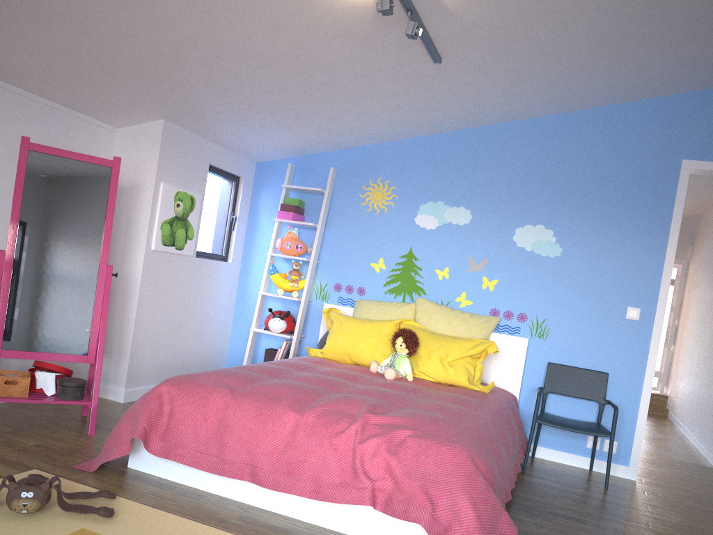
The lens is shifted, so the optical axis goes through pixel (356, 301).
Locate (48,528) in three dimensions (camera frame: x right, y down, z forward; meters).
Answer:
(-1.06, 0.78, 2.13)

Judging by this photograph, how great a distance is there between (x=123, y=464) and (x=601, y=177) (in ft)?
11.3

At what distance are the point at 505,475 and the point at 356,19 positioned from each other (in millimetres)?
2252

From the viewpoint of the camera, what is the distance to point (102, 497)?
238 centimetres

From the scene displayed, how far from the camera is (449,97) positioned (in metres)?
3.85

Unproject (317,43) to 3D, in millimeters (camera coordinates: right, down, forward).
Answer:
(-190, -1266, 3028)

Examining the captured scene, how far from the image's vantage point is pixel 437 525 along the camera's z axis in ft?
7.23

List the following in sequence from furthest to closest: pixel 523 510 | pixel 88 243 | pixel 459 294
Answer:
pixel 459 294
pixel 88 243
pixel 523 510

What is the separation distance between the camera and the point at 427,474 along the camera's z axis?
7.65 ft

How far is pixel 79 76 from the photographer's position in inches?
128

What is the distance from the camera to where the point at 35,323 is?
10.5ft

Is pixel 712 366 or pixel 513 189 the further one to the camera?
pixel 712 366

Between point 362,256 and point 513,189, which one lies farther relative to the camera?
point 362,256

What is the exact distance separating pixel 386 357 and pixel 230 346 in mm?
1691

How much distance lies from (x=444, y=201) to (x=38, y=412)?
3.00 m

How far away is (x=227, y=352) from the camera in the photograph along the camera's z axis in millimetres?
5126

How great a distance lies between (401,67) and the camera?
3.37 m

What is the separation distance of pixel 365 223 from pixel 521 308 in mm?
1331

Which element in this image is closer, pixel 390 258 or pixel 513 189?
pixel 513 189

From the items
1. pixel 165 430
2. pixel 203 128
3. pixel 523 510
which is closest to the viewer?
pixel 165 430

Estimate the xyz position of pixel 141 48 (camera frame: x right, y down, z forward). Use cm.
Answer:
(-103, -122, 297)

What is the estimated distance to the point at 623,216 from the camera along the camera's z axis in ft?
13.6

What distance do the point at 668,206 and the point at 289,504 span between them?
10.3 ft
